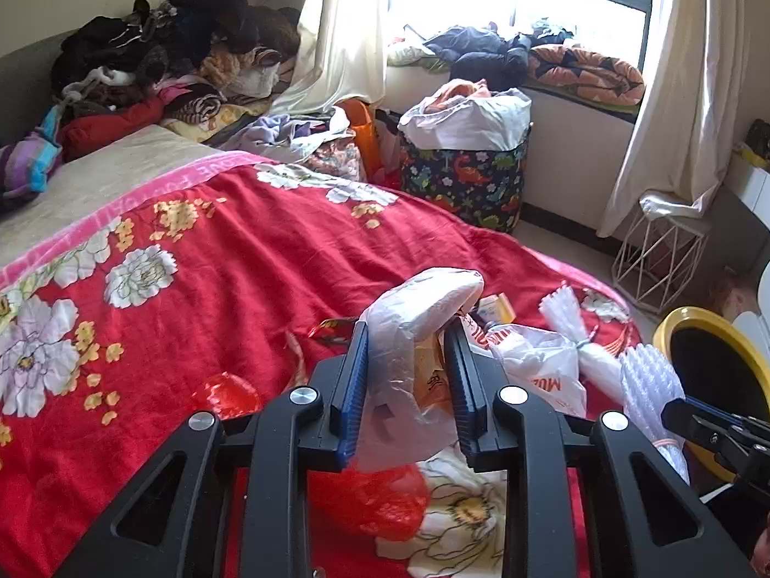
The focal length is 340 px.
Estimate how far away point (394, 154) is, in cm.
165.7
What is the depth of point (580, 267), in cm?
134.0
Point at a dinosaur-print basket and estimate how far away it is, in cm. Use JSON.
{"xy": [479, 186], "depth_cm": 119.5}
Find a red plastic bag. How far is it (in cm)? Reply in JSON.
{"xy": [384, 504], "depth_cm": 15.2}
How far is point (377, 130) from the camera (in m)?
1.69
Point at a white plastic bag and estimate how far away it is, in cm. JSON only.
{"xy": [475, 124], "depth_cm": 108.2}
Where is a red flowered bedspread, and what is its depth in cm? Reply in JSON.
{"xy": [344, 243], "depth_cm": 40.5}
